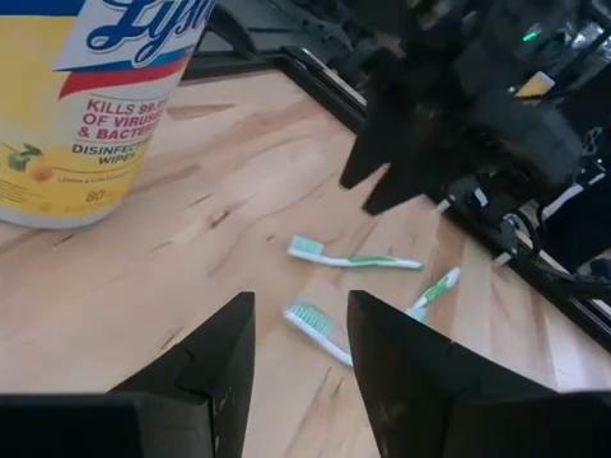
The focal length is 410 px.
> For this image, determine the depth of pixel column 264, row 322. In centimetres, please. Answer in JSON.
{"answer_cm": 26.3}
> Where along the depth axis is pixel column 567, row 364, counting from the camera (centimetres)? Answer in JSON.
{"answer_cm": 49.1}
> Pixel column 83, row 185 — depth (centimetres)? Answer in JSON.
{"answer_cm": 20.0}
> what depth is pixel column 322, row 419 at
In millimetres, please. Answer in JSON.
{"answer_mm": 240}
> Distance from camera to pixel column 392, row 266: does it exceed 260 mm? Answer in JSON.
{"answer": true}
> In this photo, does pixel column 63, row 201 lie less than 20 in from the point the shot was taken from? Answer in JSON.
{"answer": true}
